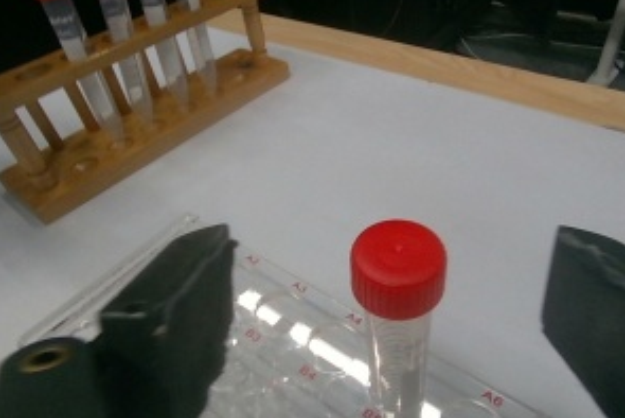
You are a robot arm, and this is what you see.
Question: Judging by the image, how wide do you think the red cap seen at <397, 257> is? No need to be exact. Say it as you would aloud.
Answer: nineteen millimetres

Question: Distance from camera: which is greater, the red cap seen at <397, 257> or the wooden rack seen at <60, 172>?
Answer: the wooden rack

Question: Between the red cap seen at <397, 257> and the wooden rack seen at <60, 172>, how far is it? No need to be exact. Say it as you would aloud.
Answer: three hundred sixteen millimetres

